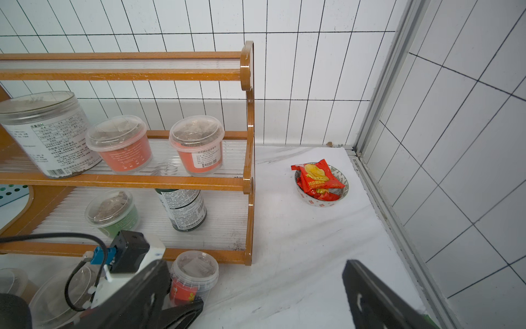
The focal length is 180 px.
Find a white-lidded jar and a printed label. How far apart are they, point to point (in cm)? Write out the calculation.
White-lidded jar: at (198, 133), depth ≈ 26.5 cm
Printed label: at (52, 141), depth ≈ 25.2 cm
Difference across the image ≈ 19.7 cm
Depth difference = 26.5 - 25.2 = 1.3 cm
Total distance = √(difference across the image² + depth difference²) = √(19.7² + 1.3²) = 19.7 cm
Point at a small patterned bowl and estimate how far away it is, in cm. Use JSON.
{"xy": [313, 201], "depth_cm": 39.4}
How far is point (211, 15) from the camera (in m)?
0.444
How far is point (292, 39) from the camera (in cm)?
46.5
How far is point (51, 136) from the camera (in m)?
0.249
